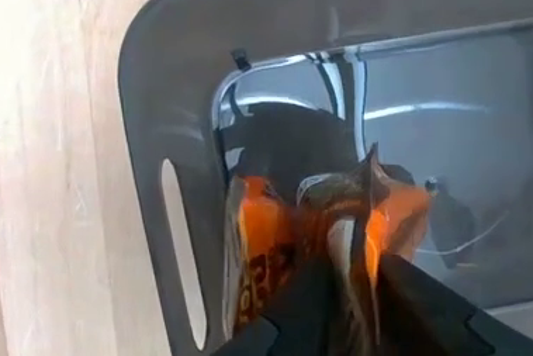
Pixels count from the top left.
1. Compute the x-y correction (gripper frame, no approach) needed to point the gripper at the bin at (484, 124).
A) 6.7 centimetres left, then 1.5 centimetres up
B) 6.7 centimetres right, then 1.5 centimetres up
B) 6.7 centimetres right, then 1.5 centimetres up
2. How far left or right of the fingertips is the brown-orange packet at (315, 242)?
0.7 centimetres left
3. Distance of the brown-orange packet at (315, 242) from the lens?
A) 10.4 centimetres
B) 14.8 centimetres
A) 10.4 centimetres
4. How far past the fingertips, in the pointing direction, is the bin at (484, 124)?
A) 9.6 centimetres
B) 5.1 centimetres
A) 9.6 centimetres
